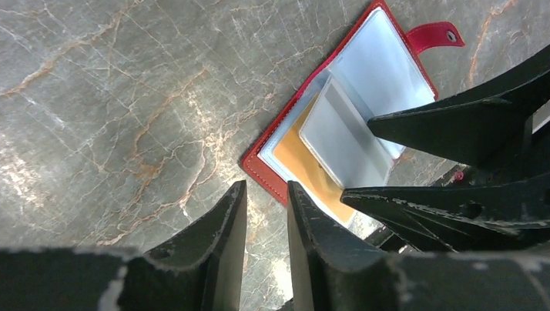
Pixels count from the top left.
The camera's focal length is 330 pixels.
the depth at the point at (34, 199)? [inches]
6.4 inches.

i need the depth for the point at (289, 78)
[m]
0.219 metres.

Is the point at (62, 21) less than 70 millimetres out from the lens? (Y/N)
N.

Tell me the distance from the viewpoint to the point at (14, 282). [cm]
3.2 centimetres.

